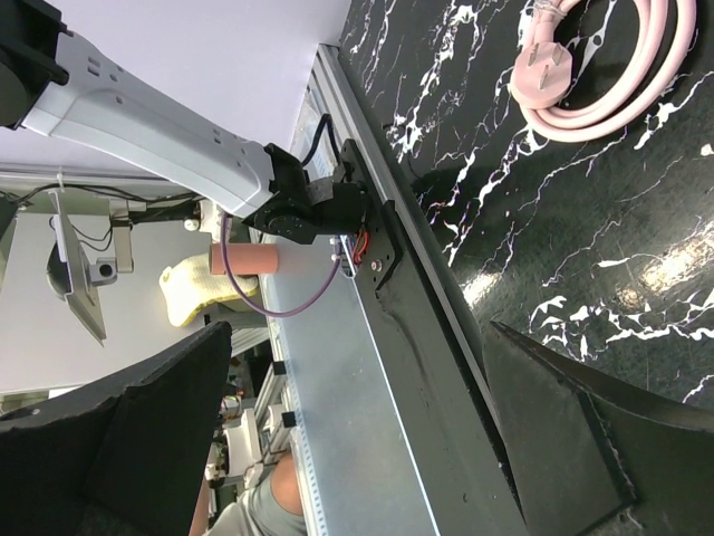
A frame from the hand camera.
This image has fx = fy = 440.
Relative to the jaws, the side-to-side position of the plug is 114 millimetres right.
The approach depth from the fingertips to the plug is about 186 millimetres.
